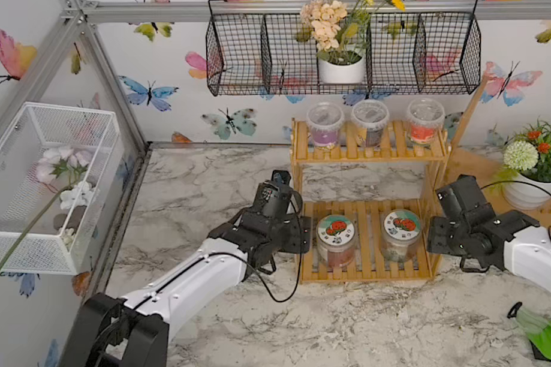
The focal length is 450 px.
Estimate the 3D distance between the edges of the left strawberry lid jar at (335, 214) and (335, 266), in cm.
11.0
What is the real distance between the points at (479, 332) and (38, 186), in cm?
85.2
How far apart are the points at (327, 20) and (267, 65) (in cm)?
24.1
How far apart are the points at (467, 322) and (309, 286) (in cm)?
33.5
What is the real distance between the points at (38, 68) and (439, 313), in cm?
89.9
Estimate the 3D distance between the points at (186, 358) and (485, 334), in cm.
59.3
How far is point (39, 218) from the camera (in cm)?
62.4
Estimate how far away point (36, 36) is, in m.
0.867
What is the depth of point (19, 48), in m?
0.822
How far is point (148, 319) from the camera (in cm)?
46.0
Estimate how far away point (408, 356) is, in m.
0.879
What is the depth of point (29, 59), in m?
0.835
